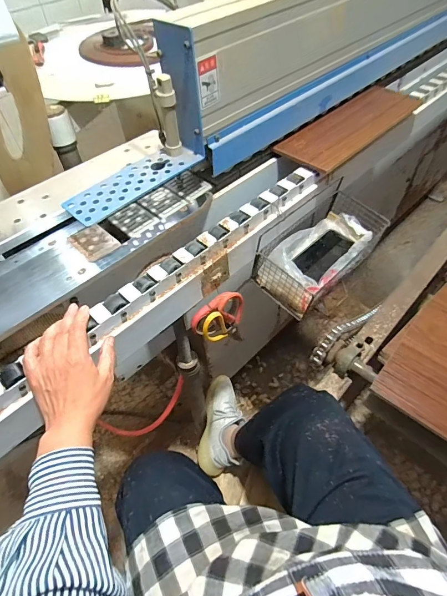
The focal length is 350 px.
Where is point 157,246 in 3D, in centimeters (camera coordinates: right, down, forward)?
(-11.4, -8.9, 59.6)

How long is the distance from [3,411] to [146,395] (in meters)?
0.990

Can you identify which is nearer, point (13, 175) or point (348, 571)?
point (348, 571)

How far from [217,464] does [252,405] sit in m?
0.470

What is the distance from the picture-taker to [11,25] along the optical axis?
48.4 cm

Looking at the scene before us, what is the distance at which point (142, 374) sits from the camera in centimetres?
142.1

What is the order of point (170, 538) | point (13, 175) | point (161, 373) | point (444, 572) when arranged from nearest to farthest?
1. point (444, 572)
2. point (170, 538)
3. point (13, 175)
4. point (161, 373)

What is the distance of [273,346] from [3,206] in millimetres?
1121

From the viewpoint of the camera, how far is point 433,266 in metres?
0.911

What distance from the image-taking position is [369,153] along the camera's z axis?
102.4 cm

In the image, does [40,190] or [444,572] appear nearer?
[444,572]

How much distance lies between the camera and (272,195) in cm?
61.6

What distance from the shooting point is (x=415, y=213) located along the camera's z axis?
2.054 meters

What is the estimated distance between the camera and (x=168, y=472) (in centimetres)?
55.5

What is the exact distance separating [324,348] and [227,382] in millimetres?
402

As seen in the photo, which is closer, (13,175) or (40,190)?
(40,190)

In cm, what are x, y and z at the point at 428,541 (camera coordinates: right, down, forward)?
(26.6, 31.5, 45.1)

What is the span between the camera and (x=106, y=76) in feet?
3.359

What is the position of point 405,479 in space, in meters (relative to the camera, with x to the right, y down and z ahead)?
(0.620, 0.616, 1.183)

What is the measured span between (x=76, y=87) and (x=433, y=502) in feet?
5.483

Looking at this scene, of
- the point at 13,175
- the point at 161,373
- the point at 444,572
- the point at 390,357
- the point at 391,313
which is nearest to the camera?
the point at 444,572

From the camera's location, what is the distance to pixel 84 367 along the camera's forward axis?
41.3 centimetres

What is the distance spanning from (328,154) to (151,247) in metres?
0.380
